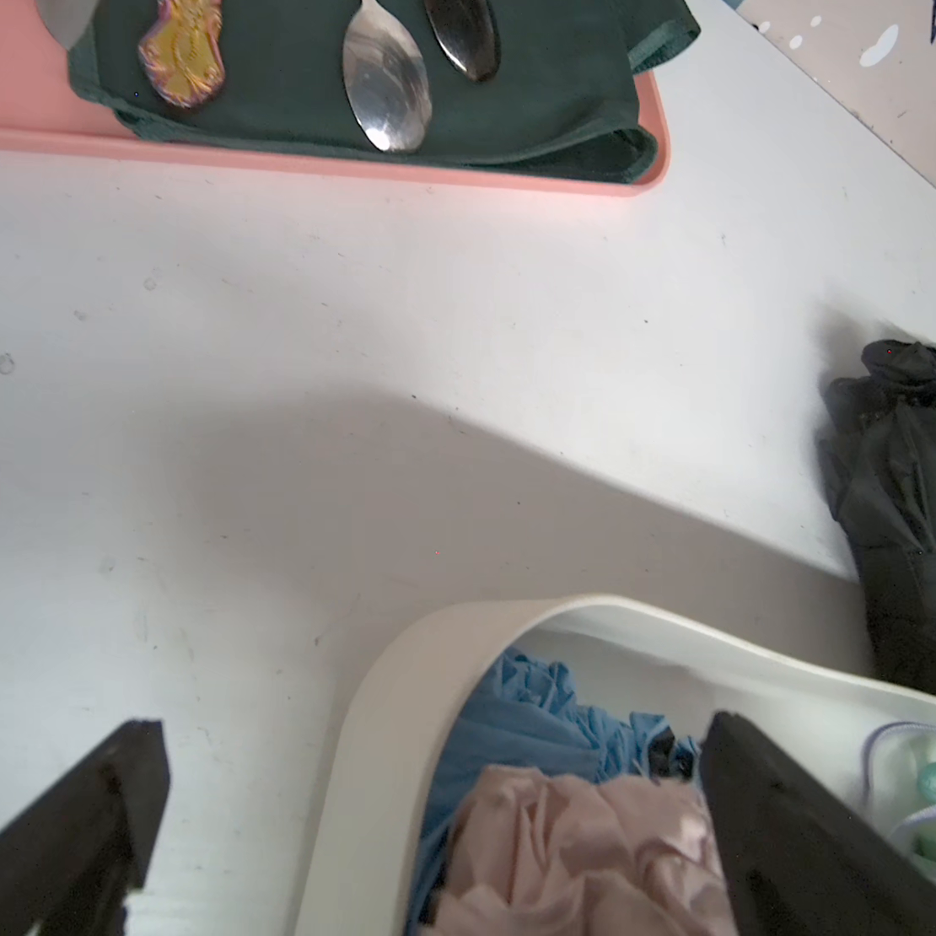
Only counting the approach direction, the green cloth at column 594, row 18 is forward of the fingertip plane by 261 millimetres.
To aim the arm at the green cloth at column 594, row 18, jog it 76 millimetres to the right and 126 millimetres up.
